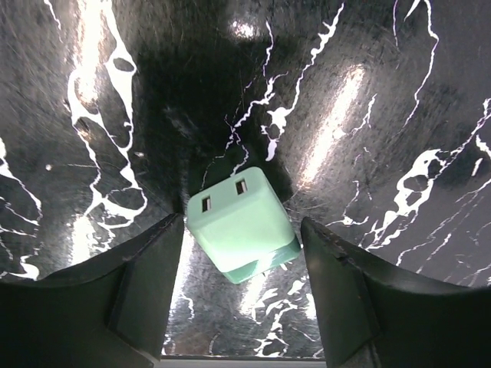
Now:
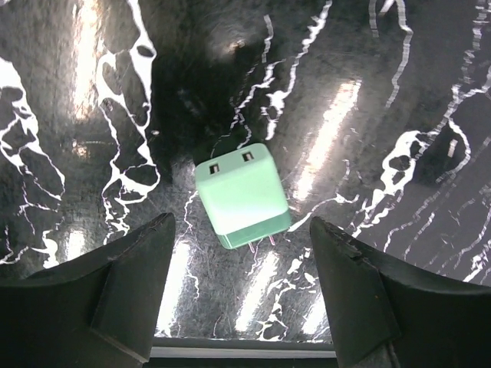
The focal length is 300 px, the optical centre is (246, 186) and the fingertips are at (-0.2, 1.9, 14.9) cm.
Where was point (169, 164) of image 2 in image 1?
[156, 187]
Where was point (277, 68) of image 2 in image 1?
[279, 82]
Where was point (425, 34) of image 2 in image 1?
[455, 42]
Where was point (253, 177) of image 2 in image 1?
[248, 212]
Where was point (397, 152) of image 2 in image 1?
[414, 171]
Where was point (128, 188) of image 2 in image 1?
[112, 212]
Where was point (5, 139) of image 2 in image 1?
out of view
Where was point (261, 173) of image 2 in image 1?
[257, 207]
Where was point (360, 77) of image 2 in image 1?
[375, 90]
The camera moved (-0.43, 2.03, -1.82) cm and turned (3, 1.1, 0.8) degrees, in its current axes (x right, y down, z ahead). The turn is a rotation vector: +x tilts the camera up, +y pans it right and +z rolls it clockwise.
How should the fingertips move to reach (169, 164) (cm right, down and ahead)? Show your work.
In image 1: (156, 187)
Lens distortion: small
Corrected for the turn = (156, 187) rotated by (-3, -1.1, -0.8) degrees = (150, 204)
Disparity in y = 204 − 164 = 40 px
Pixels from centre = 204 − 186 = 18 px
Depth = (focal length × move down − pixels from centre × move ahead) / disparity = (300 × 2.03 − 18 × (-1.82)) / 40 = (609 − (-32.76)) / 40 = 641.76 / 40 = 16.0 cm
Right of the camera = (x − centre x) × depth / focal length = (169 − 246) × 16.0 / 300 = -4.1 cm
Down from the camera = (y − centre y) × depth / focal length = (164 − 186) × 16.0 / 300 = -1.2 cm
Offset = (right, down, depth) − fingertips = (-4.1, -1.2, 16.0) − (-0.2, 1.9, 14.9) = (-3.9, -3.1, 1.1) cm
Would the fingertips close on that exact spot? no
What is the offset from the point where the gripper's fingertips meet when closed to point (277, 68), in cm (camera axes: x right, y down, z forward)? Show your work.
In image 1: (279, 82)
Lens distortion: small
Corrected for the turn = (279, 82) rotated by (-3, -1.1, -0.8) degrees = (271, 99)
Disparity in y = 99 − 68 = 31 px
Pixels from centre = 99 − 186 = -87 px
Depth = (focal length × move down − pixels from centre × move ahead) / disparity = (300 × 2.03 − (-87) × (-1.82)) / 31 = (609 − 158.34) / 31 = 450.66 / 31 = 14.5 cm
Right of the camera = (x − centre x) × depth / focal length = (277 − 246) × 14.5 / 300 = 1.5 cm
Down from the camera = (y − centre y) × depth / focal length = (68 − 186) × 14.5 / 300 = -5.7 cm
Offset = (right, down, depth) − fingertips = (1.5, -5.7, 14.5) − (-0.2, 1.9, 14.9) = (1.7, -7.6, -0.4) cm
Would the fingertips close on that exact spot? no
